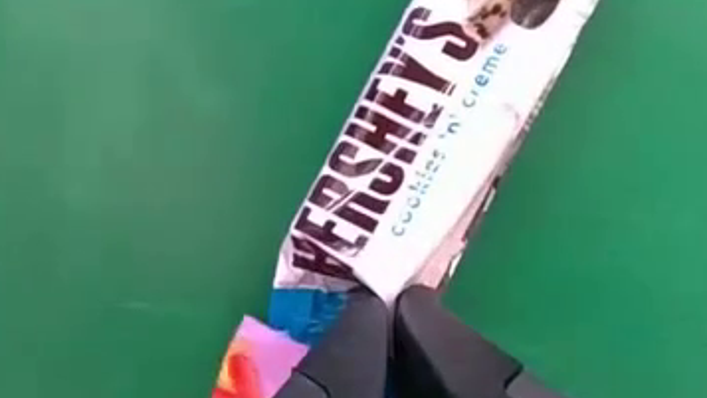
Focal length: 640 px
<question>From the camera, how far is point (137,262)? Answer in cm. Answer in a sentence.</question>
<answer>In camera coordinates, point (137,262) has a depth of 12.1 centimetres.</answer>
<question>How far does the camera sit from point (216,155)? Answer in cm. Answer in a sentence.</question>
<answer>Looking through the camera, point (216,155) is about 12.2 centimetres away.</answer>
<question>Give me the depth of point (119,191). Answer in cm. Answer in a sentence.</question>
<answer>The range from the camera to point (119,191) is 12.1 centimetres.</answer>
<question>Is point (111,40) less than 20 centimetres away from where the picture was taken?</question>
<answer>Yes</answer>
<question>please estimate depth for point (44,363)
Answer in cm. Answer in a sentence.</question>
<answer>From where the picture was taken, point (44,363) is about 12.0 centimetres away.</answer>
<question>Where along the depth axis is point (74,107), counting from the camera? Answer in cm. Answer in a sentence.</question>
<answer>In this image, the depth of point (74,107) is roughly 12.1 centimetres.</answer>
<question>What's the camera depth reading for point (337,88)? Answer in cm. Answer in a sentence.</question>
<answer>The range from the camera to point (337,88) is 12.3 centimetres.</answer>
